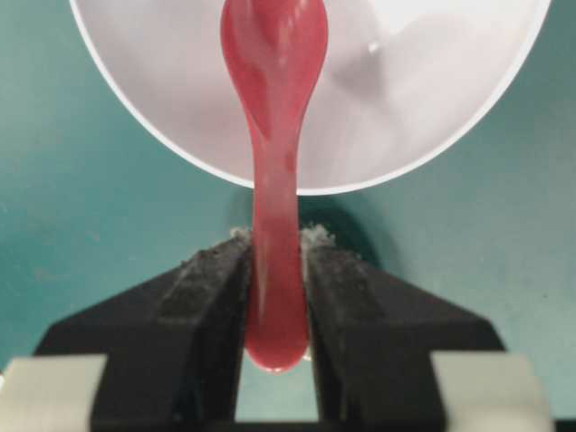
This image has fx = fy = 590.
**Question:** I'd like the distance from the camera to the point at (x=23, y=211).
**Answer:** About 351 millimetres.

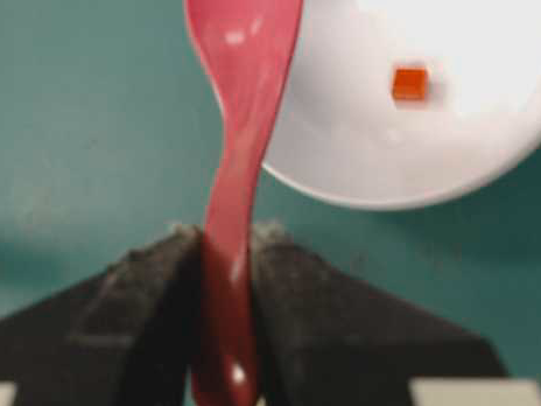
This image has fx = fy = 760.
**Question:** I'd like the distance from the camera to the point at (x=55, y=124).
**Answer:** About 446 millimetres.

